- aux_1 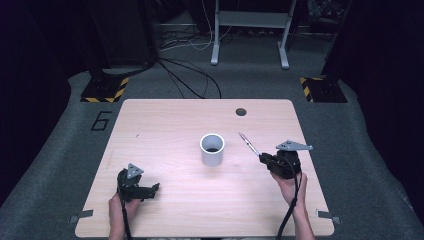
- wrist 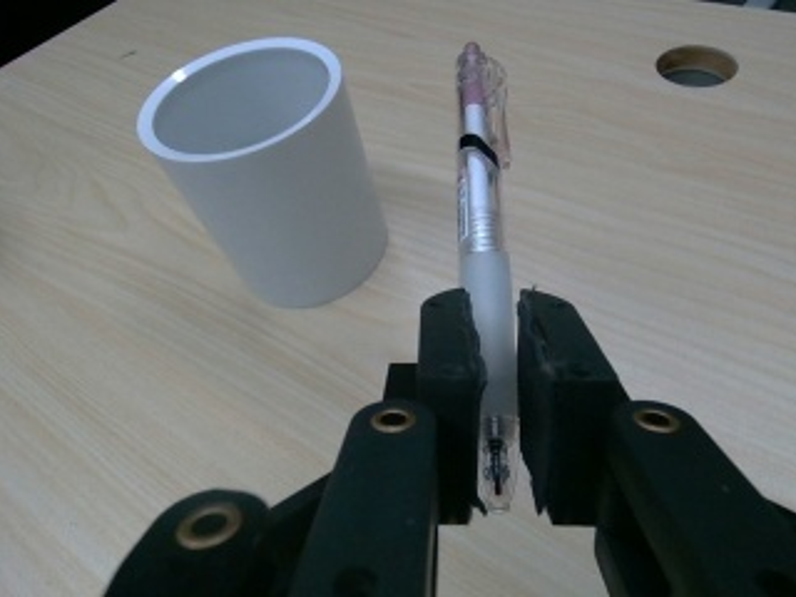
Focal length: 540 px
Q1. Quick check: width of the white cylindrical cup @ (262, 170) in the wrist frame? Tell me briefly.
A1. About 7.6 centimetres.

